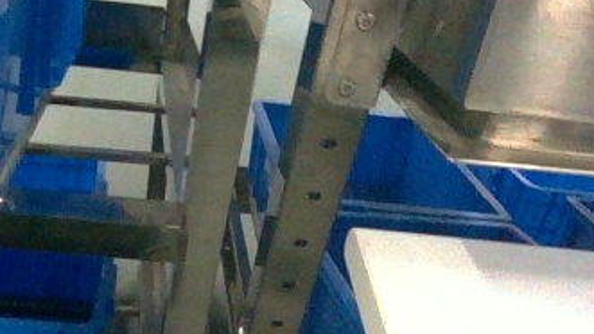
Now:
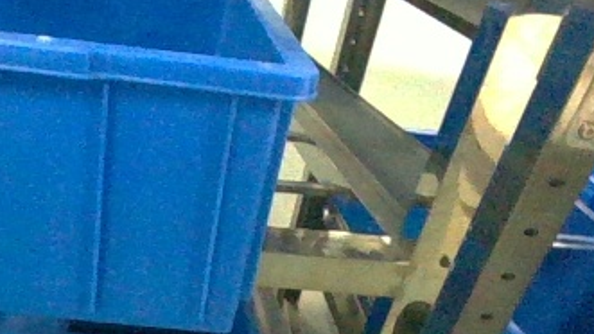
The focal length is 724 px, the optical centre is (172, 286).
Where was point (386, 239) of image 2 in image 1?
[170, 203]
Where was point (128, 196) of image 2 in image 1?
out of view
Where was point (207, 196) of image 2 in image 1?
out of view
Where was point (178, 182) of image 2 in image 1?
out of view
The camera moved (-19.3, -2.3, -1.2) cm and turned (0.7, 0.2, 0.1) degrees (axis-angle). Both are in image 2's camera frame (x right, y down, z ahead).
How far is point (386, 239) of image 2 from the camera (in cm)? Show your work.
Same point in image 1: (170, 203)
Lens distortion: small
Corrected for the turn = (170, 203) rotated by (-0.7, -0.2, -0.1) degrees = (167, 212)
Disparity in x = 167 - 386 = -219 px
Pixels from centre = 167 - 172 = -5 px
Depth = (focal length * move right - pixels from centre * move ahead) / disparity = (724 * (-19.3) - (-5) * (-1.2)) / (-219) = (-13973.2 - 6) / (-219) = -13979.2 / (-219) = 63.8 cm
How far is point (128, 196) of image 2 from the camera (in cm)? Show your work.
Same point in image 1: out of view, so can't triangulate
Depth ≈ 40.3 cm
